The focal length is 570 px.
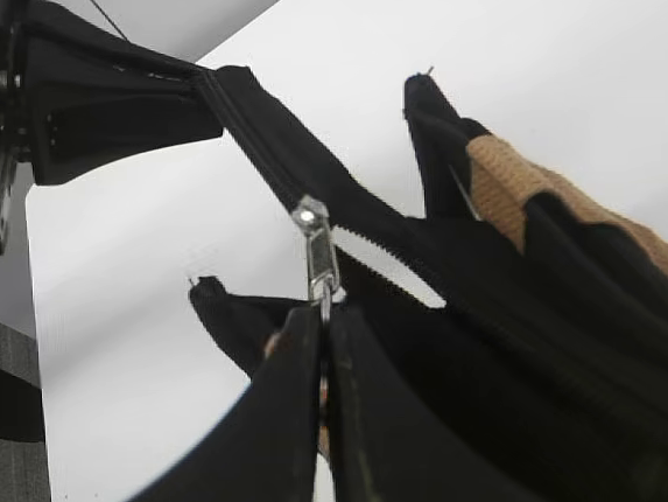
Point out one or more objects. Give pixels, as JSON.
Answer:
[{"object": "zipper", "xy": [307, 217]}]

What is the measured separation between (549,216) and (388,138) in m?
0.277

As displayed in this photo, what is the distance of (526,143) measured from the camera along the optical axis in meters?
0.351

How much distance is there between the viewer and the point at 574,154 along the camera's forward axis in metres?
0.335

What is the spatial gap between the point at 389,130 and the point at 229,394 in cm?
20.7

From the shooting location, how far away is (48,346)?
44.7 centimetres

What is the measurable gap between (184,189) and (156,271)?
0.072 m

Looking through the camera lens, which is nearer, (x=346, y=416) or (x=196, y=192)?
(x=346, y=416)

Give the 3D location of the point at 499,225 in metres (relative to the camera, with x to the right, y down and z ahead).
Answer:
(0.043, -0.007, 0.148)

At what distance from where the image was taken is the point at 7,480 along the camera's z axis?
144.8 centimetres

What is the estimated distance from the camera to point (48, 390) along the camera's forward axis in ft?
1.391

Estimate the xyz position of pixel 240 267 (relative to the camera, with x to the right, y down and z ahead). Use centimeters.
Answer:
(-6.5, 1.2, 39.7)

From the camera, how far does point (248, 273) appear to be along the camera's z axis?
15.40 inches

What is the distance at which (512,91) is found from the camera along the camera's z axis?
373mm

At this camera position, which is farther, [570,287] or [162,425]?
[162,425]

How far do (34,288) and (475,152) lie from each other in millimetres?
455

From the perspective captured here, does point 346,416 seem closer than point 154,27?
Yes

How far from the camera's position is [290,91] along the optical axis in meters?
0.468
